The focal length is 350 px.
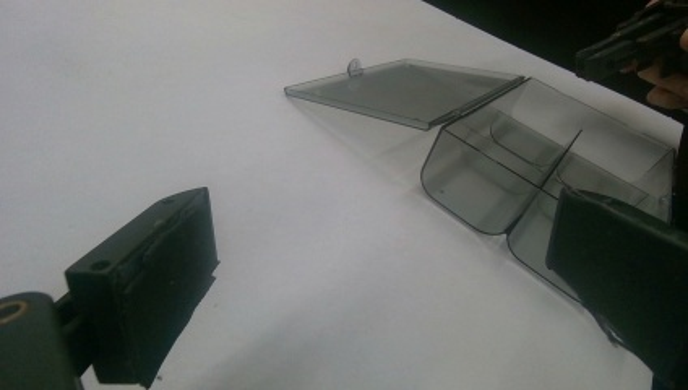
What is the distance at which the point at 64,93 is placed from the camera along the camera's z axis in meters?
0.21

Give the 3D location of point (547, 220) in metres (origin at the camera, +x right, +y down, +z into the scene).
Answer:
(0.134, 0.016, 0.231)

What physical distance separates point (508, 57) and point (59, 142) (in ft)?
1.84

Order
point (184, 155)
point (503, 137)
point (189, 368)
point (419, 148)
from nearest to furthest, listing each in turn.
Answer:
point (189, 368)
point (184, 155)
point (419, 148)
point (503, 137)

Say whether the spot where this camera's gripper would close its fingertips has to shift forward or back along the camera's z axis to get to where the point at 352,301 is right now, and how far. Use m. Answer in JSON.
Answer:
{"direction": "forward", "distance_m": 0.040}

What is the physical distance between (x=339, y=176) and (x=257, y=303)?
0.321ft

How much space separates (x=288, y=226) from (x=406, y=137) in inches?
5.38

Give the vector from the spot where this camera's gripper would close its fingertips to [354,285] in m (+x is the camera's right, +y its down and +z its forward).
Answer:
(-0.005, 0.033, 0.046)

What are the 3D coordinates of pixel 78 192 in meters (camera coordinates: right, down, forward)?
(-0.120, -0.001, 0.158)

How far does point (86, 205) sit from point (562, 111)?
36.0cm

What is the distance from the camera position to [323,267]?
0.16 metres

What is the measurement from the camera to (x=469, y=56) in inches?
19.09

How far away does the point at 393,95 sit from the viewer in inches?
12.71

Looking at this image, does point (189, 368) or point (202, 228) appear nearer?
point (202, 228)

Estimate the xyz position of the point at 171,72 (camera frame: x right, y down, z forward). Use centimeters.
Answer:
(-12.6, -9.0, 25.6)

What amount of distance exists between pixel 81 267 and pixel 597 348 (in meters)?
0.21

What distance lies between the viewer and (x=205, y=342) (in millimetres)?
125

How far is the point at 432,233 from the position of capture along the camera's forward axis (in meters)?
0.20

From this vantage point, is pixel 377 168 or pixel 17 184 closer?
pixel 17 184

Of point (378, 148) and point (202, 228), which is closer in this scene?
point (202, 228)

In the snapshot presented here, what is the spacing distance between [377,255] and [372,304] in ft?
0.09

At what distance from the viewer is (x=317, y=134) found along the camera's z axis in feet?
0.80

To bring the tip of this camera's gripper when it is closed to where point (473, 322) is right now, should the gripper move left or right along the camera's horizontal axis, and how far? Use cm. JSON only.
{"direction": "right", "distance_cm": 4.9}

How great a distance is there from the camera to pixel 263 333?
132mm

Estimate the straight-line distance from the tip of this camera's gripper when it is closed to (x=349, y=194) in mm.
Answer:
92

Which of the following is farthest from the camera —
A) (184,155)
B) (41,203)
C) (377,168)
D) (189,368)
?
(377,168)

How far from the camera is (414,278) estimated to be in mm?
171
